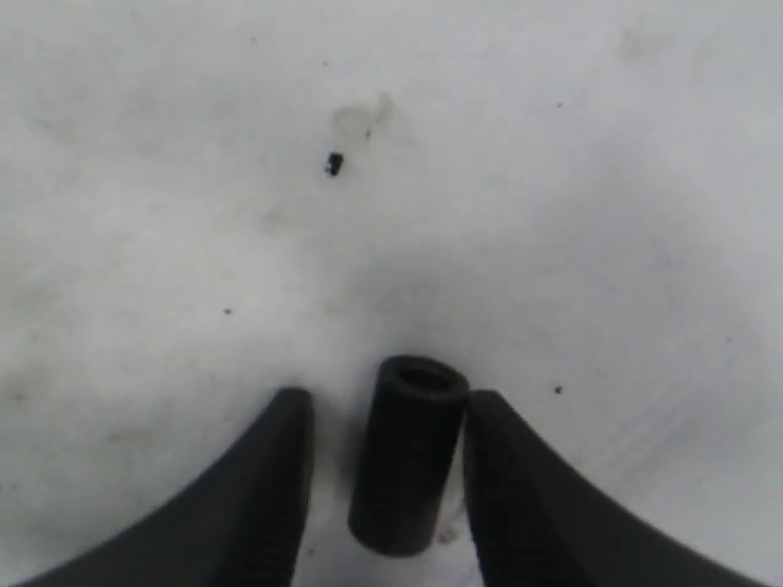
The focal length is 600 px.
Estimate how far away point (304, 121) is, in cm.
11.1
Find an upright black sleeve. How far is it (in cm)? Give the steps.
Position in the image: (411, 451)
Edge pixels: (381, 553), (430, 358)
Size in pixels = √((430 - 381)² + (553 - 358)²) = 201 px
Real size ≈ 3.9 cm
Distance from the camera = focal length · real size / size in pixels = 600 · 3.9 / 201 = 11.6 cm
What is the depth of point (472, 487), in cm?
10.9
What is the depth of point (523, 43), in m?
0.115
